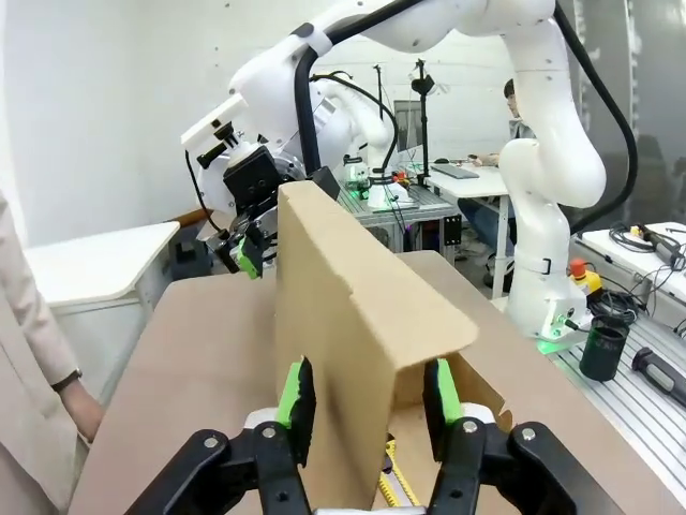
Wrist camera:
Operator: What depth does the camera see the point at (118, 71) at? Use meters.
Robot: 2.18
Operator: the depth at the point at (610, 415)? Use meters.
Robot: 0.51
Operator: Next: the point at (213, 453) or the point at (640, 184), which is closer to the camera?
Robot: point at (213, 453)
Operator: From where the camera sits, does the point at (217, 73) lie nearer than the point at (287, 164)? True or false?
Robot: False.
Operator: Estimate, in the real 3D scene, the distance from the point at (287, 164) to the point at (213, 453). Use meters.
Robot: 0.36
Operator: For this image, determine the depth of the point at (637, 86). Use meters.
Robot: 2.02
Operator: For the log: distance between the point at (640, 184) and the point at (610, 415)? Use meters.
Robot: 2.67
